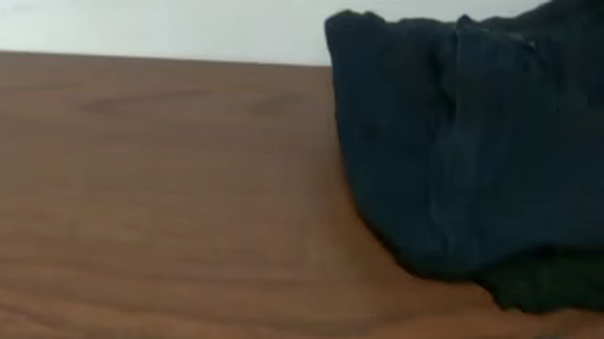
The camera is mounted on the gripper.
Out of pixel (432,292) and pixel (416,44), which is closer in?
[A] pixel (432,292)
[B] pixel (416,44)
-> A
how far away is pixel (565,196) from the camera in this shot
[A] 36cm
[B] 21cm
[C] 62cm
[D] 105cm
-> A
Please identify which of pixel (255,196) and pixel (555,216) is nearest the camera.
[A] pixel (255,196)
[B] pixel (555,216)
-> B
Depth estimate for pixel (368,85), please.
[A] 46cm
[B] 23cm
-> A
